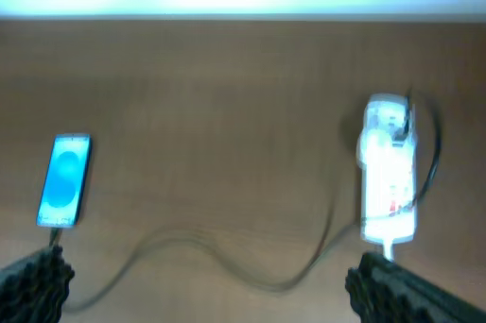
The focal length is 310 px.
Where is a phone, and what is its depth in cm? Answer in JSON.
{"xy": [67, 168], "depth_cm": 54.3}
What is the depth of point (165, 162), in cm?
52.8
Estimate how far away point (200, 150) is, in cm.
52.6
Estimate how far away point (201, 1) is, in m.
0.588
